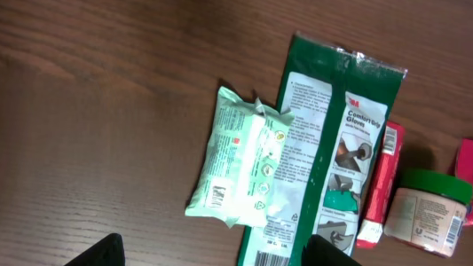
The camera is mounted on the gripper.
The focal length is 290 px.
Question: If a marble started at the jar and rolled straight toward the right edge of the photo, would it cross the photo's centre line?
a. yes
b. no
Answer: b

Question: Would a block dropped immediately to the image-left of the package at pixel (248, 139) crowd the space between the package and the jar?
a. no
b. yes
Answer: a

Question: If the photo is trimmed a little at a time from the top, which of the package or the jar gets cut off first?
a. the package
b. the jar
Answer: a

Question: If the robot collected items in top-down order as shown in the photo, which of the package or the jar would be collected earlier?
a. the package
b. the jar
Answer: a

